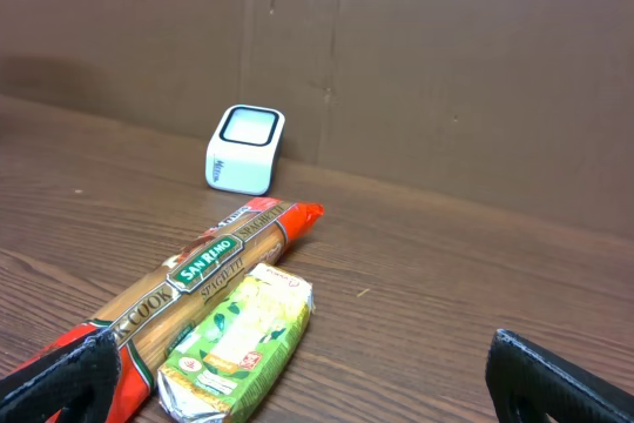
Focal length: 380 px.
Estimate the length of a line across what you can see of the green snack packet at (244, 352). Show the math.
True span ≈ 6.7 cm
Endpoints: (202, 322), (277, 377)
Span in pixels = √((277 - 202)² + (377 - 322)²) = 93 px
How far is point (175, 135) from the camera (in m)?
0.69
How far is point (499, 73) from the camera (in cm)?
50.4
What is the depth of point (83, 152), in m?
0.58
